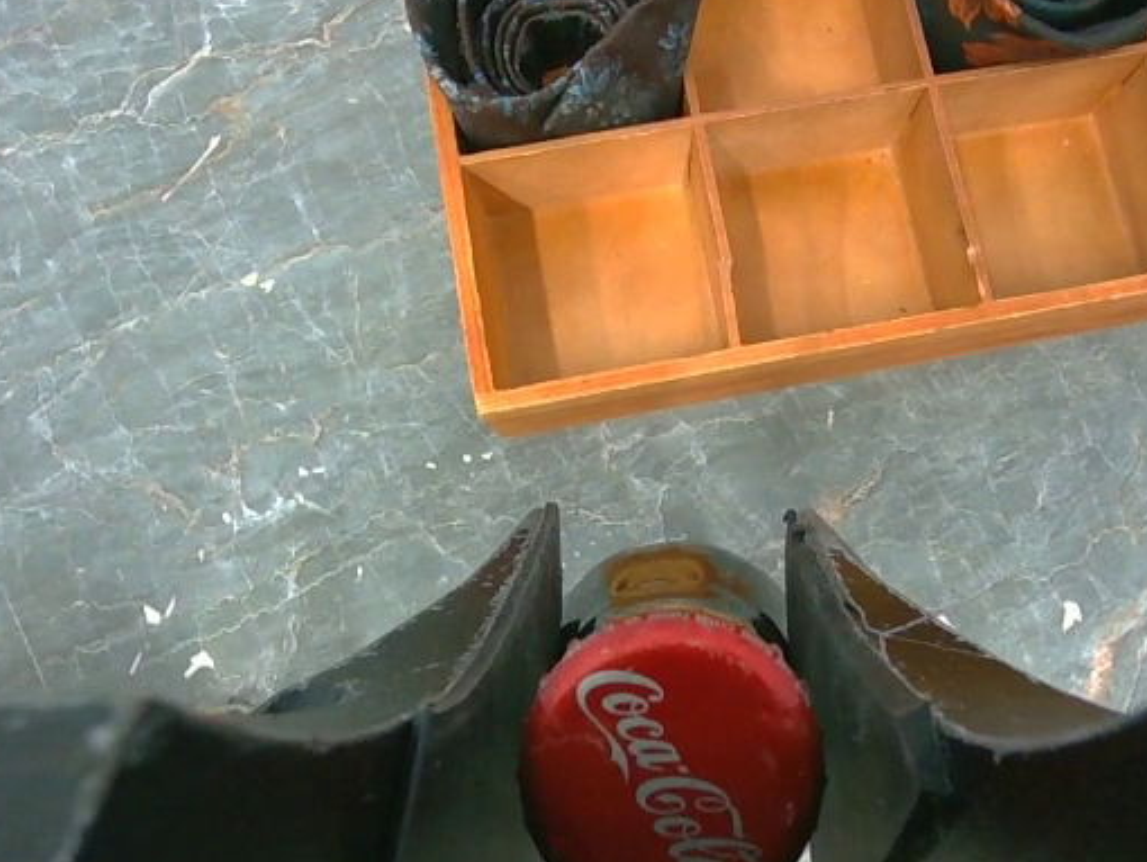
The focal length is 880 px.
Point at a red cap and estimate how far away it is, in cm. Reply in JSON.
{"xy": [673, 768], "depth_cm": 9.5}
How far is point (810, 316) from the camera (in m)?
0.34
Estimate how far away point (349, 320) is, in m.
0.33
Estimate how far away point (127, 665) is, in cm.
30.9
